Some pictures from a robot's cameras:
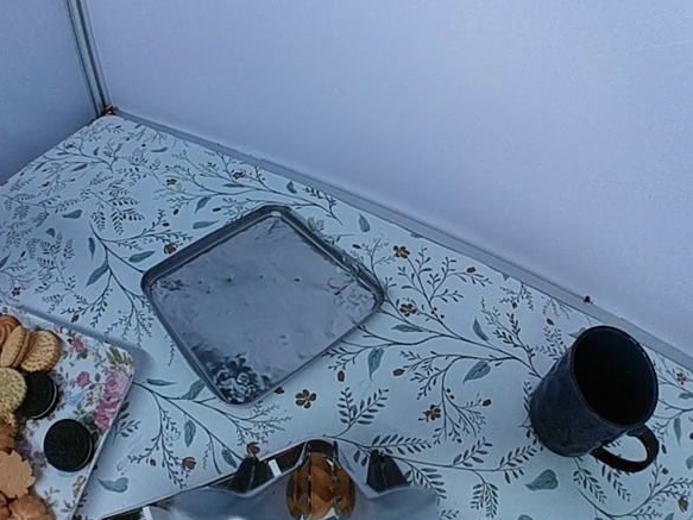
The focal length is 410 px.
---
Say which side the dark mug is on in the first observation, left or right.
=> right
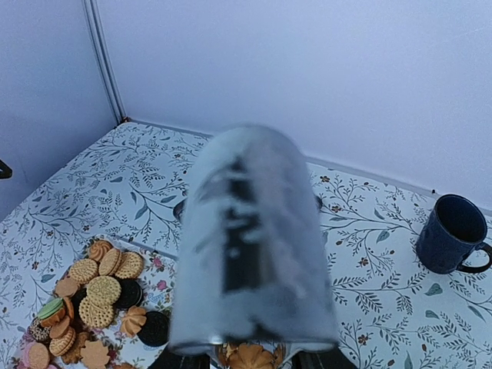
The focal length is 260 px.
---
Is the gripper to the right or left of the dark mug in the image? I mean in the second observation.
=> left
